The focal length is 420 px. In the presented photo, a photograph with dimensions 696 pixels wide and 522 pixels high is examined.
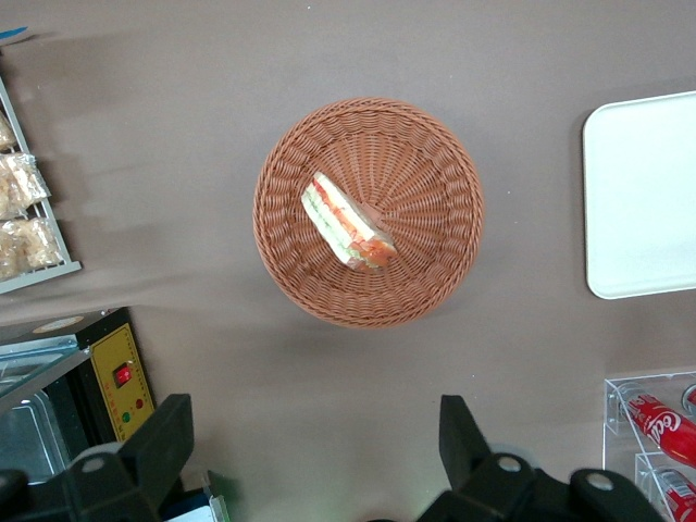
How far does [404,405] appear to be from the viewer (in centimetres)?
64.7

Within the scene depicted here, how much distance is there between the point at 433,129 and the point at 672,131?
32.6cm

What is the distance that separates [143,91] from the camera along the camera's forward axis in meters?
0.565

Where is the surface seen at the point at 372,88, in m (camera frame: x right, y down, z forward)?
(0.028, -0.235, 0.555)

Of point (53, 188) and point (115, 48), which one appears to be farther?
point (53, 188)

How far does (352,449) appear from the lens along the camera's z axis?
0.665 meters

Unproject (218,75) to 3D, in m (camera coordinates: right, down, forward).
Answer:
(-0.177, -0.254, 0.558)

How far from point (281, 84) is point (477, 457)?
21.56 inches

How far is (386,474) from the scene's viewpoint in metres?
0.672

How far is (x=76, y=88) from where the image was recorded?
1.857 ft

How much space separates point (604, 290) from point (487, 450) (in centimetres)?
58.1

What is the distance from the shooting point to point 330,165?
1.853ft

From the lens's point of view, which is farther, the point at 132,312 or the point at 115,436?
the point at 132,312

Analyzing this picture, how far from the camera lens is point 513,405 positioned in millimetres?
641

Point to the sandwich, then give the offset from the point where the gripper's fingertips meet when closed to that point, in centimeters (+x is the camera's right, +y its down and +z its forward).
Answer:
(347, 222), offset (0.8, -10.3, 32.3)

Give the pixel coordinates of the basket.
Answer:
(368,211)

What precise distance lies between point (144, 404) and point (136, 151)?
0.366 metres

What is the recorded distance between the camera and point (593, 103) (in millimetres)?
550
